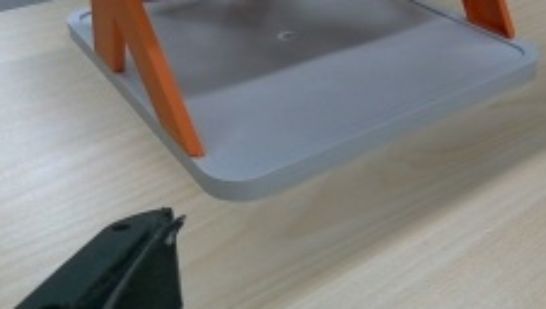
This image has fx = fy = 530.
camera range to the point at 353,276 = 20.2 cm
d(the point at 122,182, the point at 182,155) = 3.1 cm
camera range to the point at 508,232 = 21.6 cm
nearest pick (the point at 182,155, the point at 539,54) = the point at 182,155
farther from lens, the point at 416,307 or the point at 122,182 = the point at 122,182
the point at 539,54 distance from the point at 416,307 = 22.1 cm
